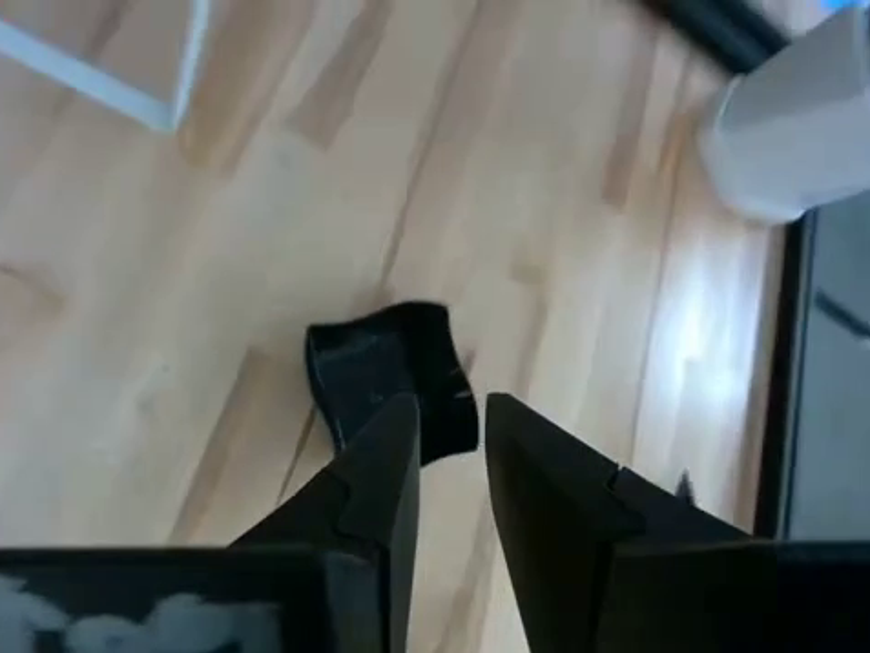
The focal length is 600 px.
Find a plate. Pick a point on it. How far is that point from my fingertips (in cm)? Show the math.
Where the fingertips would meet: at (465, 426), depth ≈ 10.9 cm
Plate: at (378, 356), depth ≈ 30.0 cm
Ahead = object depth - fingertip depth = 30.0 - 10.9 = 19.1 cm
Right of the fingertips ≈ -2.5 cm
Down from the fingertips ≈ -0.2 cm
Distance = sqrt(ahead^2 + right^2 + down^2) = sqrt(19.1^2 + (-2.5)^2 + (-0.2)^2) = 19.3 cm
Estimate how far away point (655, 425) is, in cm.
43.0
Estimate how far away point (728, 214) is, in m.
0.510
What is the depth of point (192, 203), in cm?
31.6
